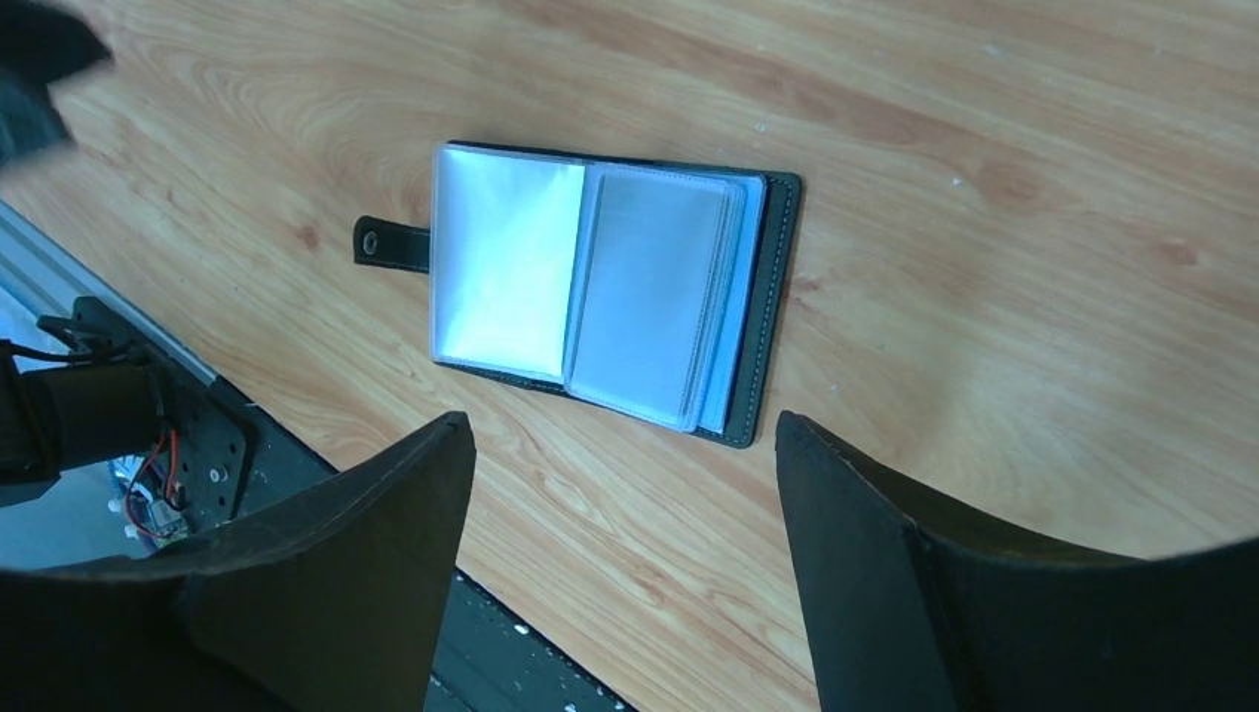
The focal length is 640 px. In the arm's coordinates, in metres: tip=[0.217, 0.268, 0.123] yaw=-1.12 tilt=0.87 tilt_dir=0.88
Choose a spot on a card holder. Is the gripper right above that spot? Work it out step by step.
Card holder: pixel (395, 241)
Going straight down, the gripper lands at: (730, 373)
Offset right in the picture ≈ -0.156 m
Offset up in the picture ≈ 0.054 m
Picture right, in the arm's axes = (cos(yaw), sin(yaw)) = (cos(-1.12), sin(-1.12)) = (0.436, -0.900)
Picture up, in the arm's axes = (-sin(yaw), cos(yaw)) = (0.900, 0.436)
Move = offset right * picture right + offset up * picture up = -0.156 * (0.436, -0.900) + 0.054 * (0.900, 0.436) = (-0.019, 0.164) m
Target = tip + move = (0.217, 0.268) + (-0.019, 0.164) = (0.198, 0.432) m
Distance to move = sqrt((-0.019)^2 + 0.164^2) = 0.165 m
Lined up (within 0.02 m)? 0.165 >= 0.02, so no
